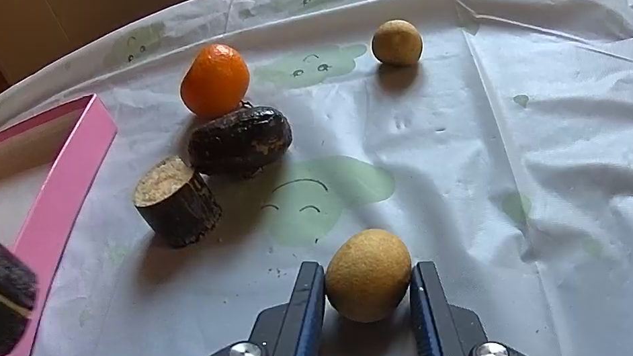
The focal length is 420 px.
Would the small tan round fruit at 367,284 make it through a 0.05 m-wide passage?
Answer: Yes
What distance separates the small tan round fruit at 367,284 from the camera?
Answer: Approximately 11.0 cm.
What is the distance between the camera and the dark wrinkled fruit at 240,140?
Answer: Looks like 15.5 cm.
